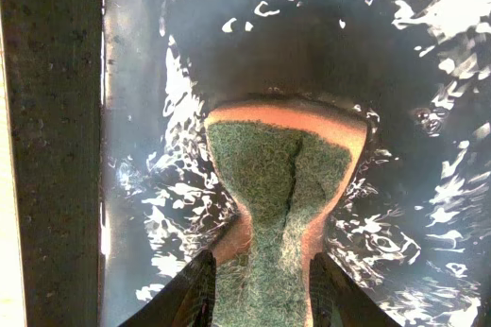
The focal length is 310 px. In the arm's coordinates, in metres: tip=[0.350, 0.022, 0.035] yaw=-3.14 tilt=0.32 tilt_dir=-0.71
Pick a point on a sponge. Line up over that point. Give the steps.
Sponge: pixel (286, 146)
Going straight down, the gripper lands at: (266, 253)
Gap right in the picture ≈ 0.005 m
Gap up in the picture ≈ 0.036 m
Picture right, in the arm's axes = (cos(yaw), sin(yaw)) = (cos(-3.14), sin(-3.14)) = (-1.000, -0.002)
Picture up, in the arm's axes = (-sin(yaw), cos(yaw)) = (0.002, -1.000)
Move = gap right × picture right + gap up × picture up = 0.005 × (-1.000, -0.002) + 0.036 × (0.002, -1.000) = (-0.005, -0.036) m
New position = tip + move = (0.350, 0.022) + (-0.005, -0.036) = (0.345, -0.014) m
Distance to move = √((-0.005)² + (-0.036)²) = 0.036 m
Already lined up (within 0.02 m)? 0.036 ≥ 0.02, so no
